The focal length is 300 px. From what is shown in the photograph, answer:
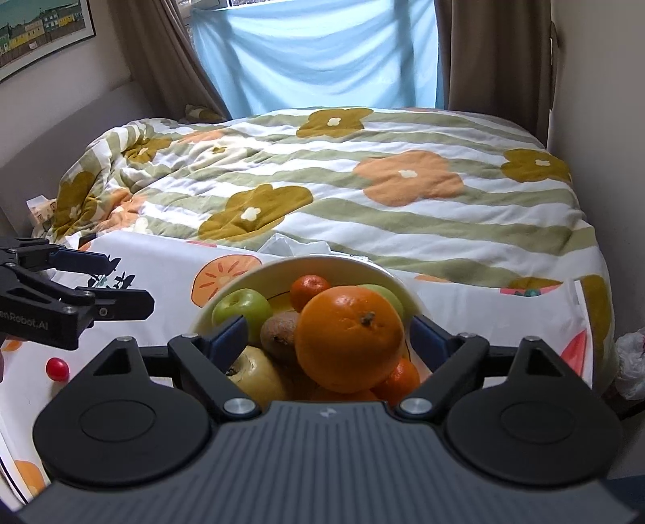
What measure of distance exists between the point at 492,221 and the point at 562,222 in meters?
0.17

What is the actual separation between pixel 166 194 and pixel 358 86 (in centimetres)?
102.5

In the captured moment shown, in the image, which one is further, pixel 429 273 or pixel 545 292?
pixel 429 273

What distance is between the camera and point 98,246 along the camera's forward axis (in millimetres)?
415

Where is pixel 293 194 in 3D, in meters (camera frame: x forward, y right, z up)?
(0.749, -0.083, 0.135)

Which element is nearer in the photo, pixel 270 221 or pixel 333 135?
pixel 270 221

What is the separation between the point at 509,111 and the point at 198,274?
1335 millimetres

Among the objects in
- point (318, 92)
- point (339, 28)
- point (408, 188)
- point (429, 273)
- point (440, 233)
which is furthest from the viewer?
point (318, 92)

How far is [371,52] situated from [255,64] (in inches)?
24.27

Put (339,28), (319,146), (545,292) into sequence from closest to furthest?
(545,292) → (319,146) → (339,28)

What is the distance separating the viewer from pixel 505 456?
37 millimetres

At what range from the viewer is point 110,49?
1105mm

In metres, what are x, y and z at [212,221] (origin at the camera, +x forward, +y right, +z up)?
(0.757, -0.301, 0.068)

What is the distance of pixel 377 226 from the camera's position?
61.9 cm

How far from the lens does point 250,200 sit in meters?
0.77

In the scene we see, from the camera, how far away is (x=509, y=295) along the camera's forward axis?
243 millimetres

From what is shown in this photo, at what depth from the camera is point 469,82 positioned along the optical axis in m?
1.02

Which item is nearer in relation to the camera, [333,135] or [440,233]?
[440,233]

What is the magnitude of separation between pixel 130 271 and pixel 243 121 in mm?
1115

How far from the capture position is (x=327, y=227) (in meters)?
0.63

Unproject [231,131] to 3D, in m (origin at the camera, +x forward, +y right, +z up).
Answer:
(1.148, -0.395, 0.486)

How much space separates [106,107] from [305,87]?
3.605 ft

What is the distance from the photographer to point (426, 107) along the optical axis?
1313 millimetres
